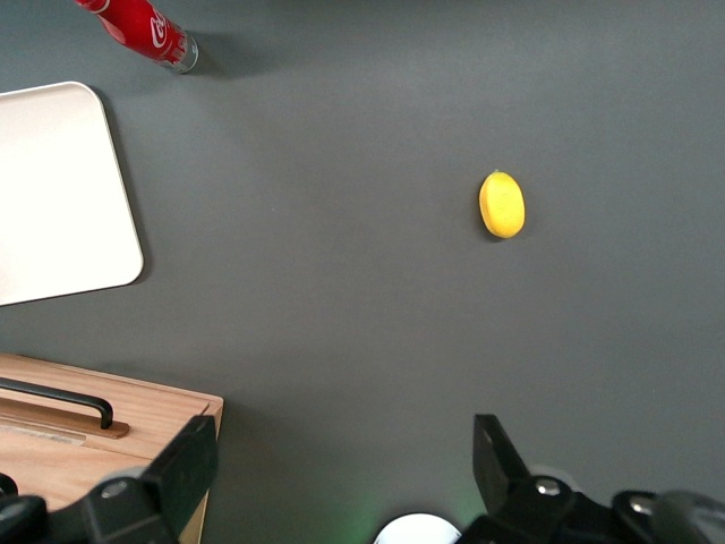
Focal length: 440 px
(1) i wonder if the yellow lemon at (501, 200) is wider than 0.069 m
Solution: no
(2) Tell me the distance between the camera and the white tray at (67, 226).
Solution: 0.585 m
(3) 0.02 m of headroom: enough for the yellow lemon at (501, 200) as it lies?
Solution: no
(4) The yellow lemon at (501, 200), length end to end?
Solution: 0.081 m
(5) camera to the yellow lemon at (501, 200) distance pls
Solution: 0.538 m
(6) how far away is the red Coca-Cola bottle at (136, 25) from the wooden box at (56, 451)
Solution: 0.448 m
